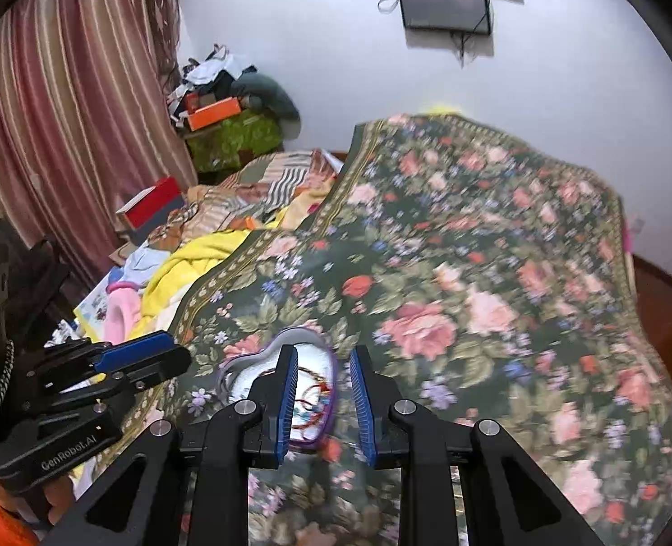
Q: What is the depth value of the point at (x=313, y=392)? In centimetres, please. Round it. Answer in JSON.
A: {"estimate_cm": 19}
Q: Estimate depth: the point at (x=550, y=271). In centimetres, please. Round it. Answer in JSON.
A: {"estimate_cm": 32}
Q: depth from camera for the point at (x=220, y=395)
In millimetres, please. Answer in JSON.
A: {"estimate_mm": 192}
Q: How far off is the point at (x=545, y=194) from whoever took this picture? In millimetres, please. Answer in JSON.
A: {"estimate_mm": 447}
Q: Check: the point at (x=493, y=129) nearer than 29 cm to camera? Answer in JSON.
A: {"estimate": false}
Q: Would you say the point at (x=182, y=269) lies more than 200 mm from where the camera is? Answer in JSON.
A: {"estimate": true}
